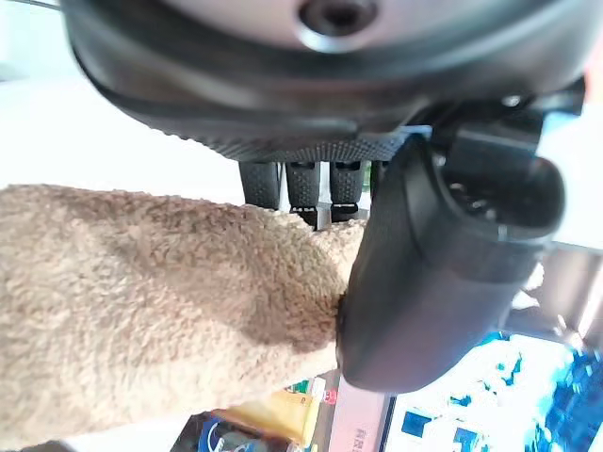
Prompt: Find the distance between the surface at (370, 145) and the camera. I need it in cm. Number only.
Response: 7

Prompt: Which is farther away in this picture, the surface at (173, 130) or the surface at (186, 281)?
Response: surface at (186, 281)

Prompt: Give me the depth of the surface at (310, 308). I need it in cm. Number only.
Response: 11

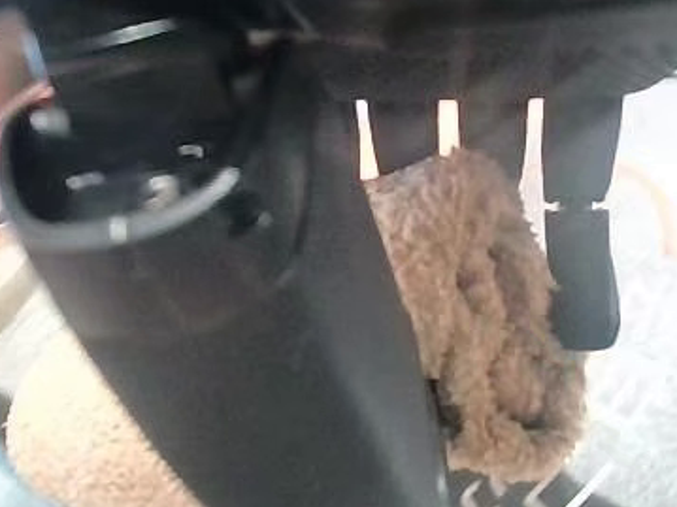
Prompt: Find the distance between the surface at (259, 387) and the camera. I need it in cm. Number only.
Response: 7

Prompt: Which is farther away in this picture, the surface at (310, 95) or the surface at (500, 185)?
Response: surface at (500, 185)

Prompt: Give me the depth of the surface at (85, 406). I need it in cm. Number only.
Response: 15

